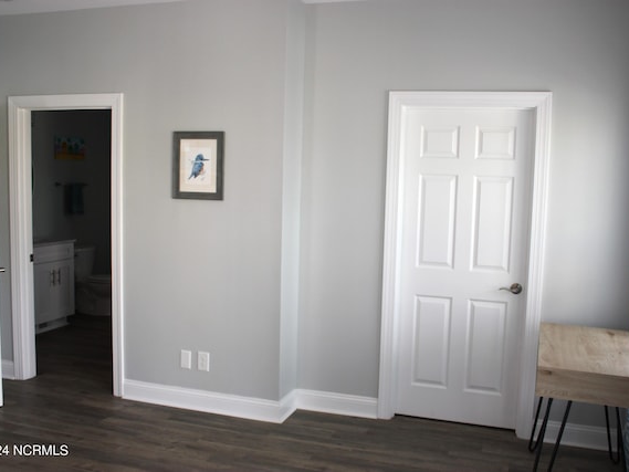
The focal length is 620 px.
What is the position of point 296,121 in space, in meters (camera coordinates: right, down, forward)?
(-0.11, -0.74, 3.99)

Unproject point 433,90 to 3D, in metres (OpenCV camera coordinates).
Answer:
(0.73, -0.89, 3.81)

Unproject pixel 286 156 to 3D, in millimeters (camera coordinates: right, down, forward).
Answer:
(-172, -495, 3878)

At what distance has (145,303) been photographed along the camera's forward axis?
4.25m

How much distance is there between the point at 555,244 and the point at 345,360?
1.51 m

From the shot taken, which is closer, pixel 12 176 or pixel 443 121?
pixel 443 121

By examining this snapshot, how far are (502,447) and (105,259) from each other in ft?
16.3

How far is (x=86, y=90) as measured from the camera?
4.29 metres

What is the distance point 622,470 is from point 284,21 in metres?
3.07

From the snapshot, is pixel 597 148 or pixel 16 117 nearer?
pixel 597 148

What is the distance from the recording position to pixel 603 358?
2.87m

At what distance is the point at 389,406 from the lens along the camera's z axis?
4.05 meters

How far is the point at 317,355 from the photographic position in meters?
4.17

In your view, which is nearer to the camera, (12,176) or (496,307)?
(496,307)

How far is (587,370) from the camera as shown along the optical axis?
2660 millimetres

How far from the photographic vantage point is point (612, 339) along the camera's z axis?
3.26 meters

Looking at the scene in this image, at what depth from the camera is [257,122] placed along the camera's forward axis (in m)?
3.88

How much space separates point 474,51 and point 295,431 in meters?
2.54

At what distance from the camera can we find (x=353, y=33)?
3935 mm

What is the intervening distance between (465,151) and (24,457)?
307 cm

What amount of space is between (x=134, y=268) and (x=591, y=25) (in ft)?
10.6
